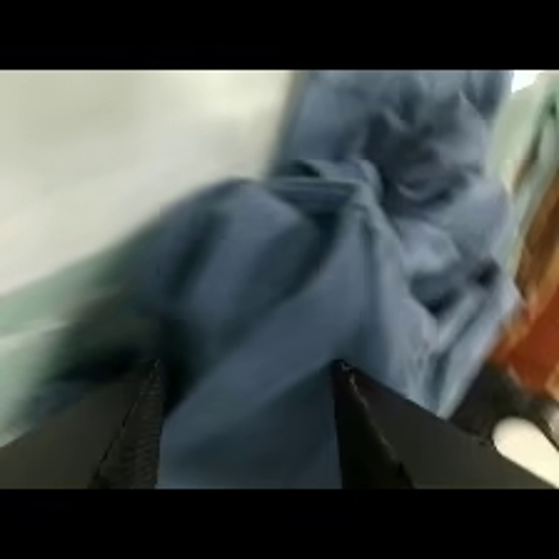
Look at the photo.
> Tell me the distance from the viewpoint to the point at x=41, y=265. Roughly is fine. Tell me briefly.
The point at x=41, y=265 sits about 183 millimeters away.
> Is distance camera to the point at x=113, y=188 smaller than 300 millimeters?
Yes.
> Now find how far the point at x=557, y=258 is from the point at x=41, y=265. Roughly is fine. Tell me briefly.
652 millimeters
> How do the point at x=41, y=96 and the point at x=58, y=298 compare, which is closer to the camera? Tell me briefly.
The point at x=41, y=96, by the look of it.
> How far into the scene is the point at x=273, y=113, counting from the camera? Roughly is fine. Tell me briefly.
Depth: 244 millimeters.
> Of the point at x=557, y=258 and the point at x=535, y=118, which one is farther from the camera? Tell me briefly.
The point at x=557, y=258, it's more distant.
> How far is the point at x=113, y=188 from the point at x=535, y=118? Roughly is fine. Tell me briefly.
I get 498 millimeters.
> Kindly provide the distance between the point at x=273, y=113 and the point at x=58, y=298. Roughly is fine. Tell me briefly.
My estimate is 114 millimeters.
